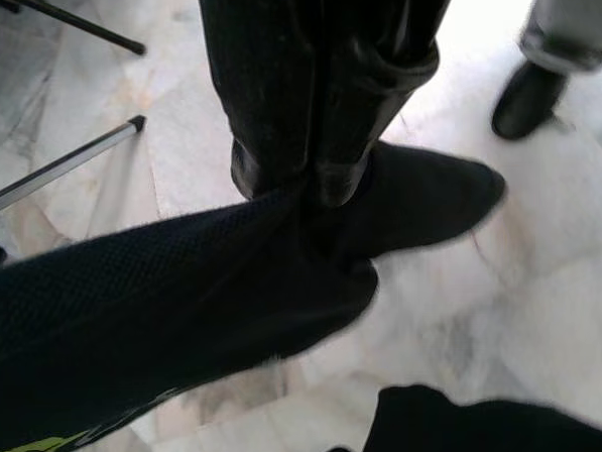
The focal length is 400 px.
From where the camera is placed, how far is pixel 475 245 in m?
0.618

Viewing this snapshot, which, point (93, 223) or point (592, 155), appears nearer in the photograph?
point (592, 155)

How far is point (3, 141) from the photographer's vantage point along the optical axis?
99.1 cm

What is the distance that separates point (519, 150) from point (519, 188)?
5.5cm

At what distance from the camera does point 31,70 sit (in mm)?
963

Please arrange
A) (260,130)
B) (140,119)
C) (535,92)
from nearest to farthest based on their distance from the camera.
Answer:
(260,130), (535,92), (140,119)

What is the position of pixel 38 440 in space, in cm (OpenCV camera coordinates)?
(-6.7, 5.5, 10.0)

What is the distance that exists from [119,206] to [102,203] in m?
0.047

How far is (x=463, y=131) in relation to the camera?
0.620m

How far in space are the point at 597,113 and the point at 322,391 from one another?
612 millimetres

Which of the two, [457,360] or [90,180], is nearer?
[457,360]

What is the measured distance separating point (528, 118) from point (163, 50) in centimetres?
68.2

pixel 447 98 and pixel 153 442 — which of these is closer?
pixel 447 98

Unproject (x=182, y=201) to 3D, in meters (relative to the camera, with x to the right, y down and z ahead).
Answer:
(-0.244, -0.052, 0.816)

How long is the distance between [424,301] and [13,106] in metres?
1.065

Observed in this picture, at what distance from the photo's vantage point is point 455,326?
63.1 cm

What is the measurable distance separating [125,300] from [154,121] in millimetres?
834

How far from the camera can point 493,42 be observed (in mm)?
603

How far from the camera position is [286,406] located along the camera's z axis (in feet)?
2.482

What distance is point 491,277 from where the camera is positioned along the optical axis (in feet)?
2.004

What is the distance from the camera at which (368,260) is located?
16.2cm

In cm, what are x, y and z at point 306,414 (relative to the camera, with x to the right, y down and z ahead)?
(0.9, 34.9, 74.0)

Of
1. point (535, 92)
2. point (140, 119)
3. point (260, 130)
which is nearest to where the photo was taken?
point (260, 130)
